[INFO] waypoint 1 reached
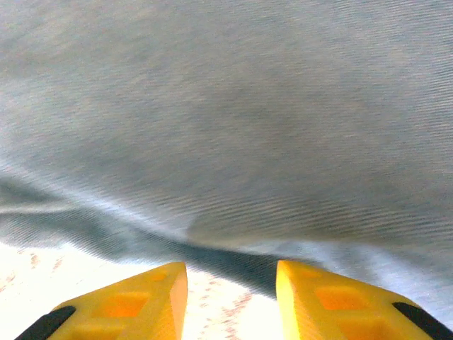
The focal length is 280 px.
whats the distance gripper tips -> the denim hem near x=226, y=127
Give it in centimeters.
about 6.5 cm
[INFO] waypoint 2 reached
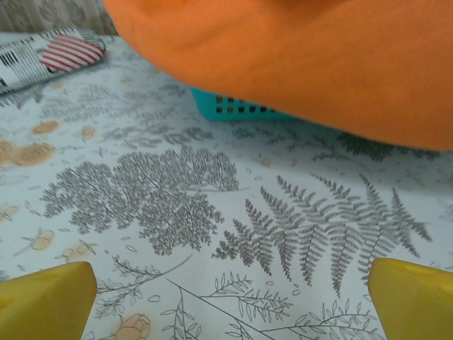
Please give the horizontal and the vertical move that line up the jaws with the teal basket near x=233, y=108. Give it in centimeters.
right by 0.5 cm, then up by 1.3 cm
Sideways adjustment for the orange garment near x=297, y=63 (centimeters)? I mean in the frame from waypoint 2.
right by 4.0 cm
